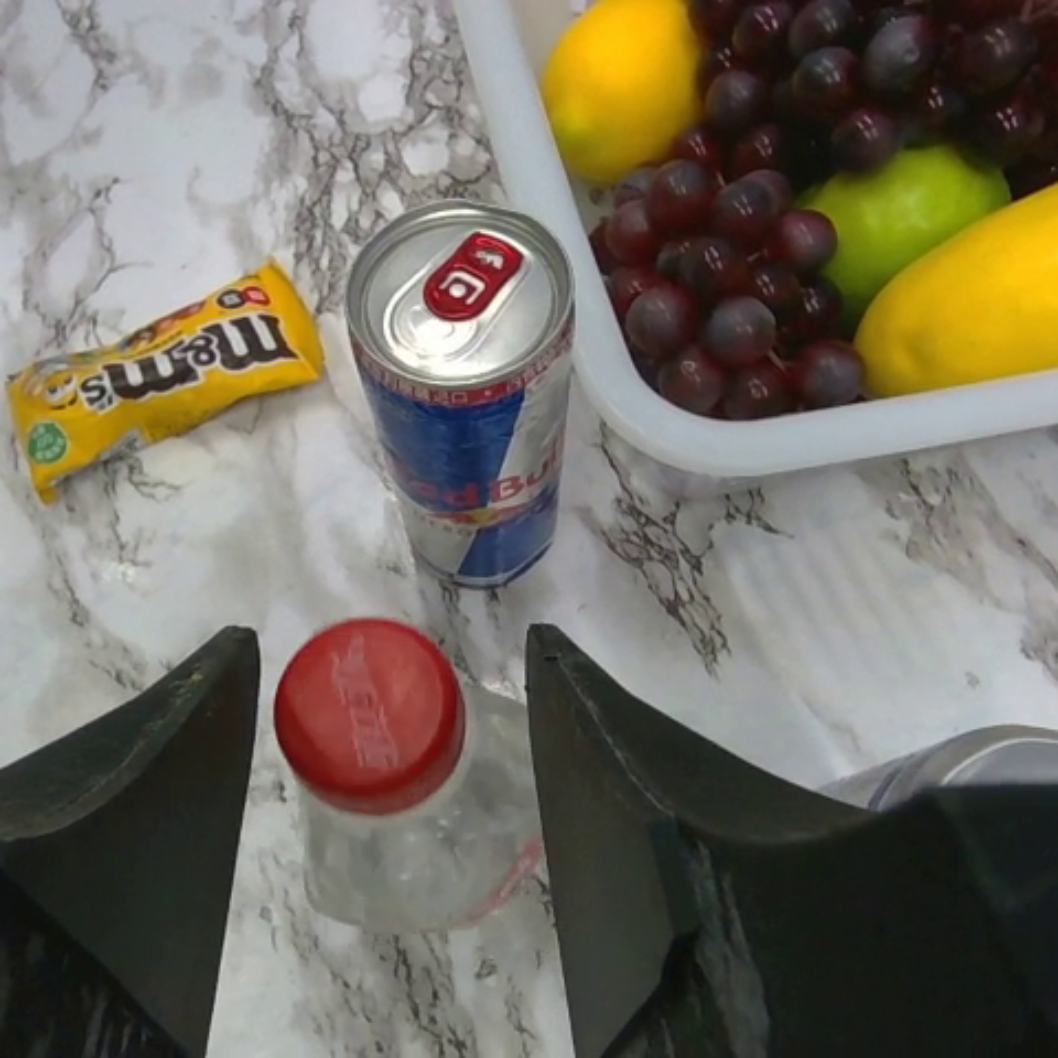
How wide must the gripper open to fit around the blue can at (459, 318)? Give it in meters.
0.048m
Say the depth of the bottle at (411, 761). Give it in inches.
5.1in
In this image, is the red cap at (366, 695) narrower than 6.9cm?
Yes
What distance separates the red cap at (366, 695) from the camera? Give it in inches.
5.3in
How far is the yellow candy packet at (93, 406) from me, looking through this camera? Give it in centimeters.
31.7cm
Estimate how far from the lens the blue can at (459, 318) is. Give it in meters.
0.191m
